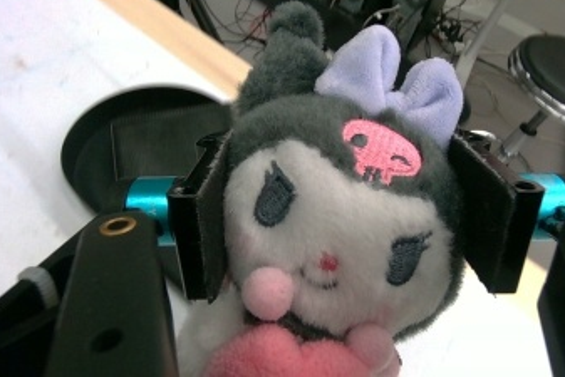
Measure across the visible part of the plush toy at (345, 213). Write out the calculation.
True size ≈ 5.9 cm
Opposite edges: (227, 185), (457, 240)
Size in pixels = sqrt((457 - 227)^2 + (240 - 185)^2) = 236 px
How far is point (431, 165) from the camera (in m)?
0.09
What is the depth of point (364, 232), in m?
0.08
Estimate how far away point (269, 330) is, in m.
0.08
